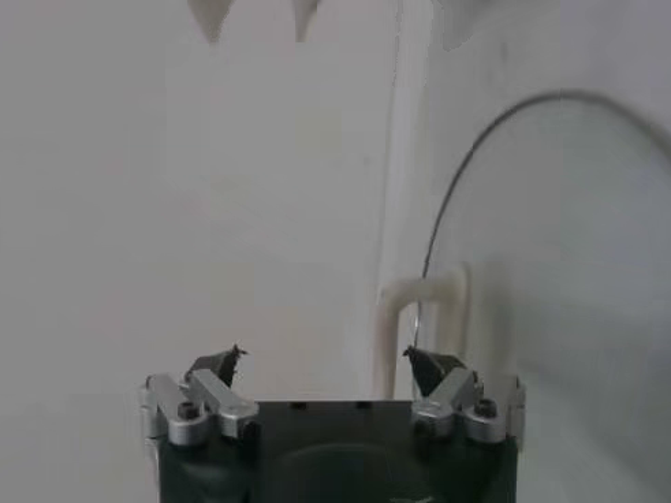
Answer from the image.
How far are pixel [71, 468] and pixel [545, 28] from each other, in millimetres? 642 mm
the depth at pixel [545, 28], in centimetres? 26.0 cm
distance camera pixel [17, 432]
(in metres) 0.510 m
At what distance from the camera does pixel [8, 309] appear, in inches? 20.0 in
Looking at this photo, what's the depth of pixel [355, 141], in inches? 22.7 in
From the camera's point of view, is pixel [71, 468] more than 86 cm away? no
